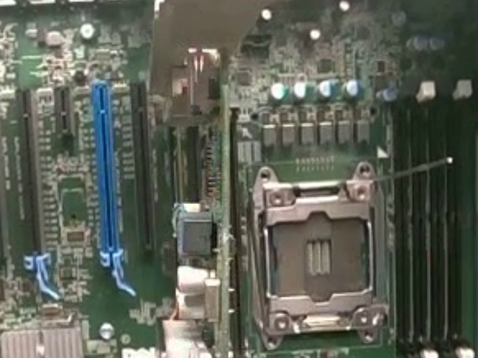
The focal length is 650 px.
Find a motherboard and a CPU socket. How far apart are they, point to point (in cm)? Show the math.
Motherboard: at (91, 219), depth ≈ 35.9 cm
CPU socket: at (317, 273), depth ≈ 36.3 cm
Gap in the image plane ≈ 13.0 cm
Depth gap = 36.3 − 35.9 = 0.4 cm
Total distance = √(gap in the image plane² + depth gap²) = √(13.0² + 0.4²) = 13.0 cm
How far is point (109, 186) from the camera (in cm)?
35.4
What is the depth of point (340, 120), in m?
0.357
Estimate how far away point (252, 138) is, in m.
0.357
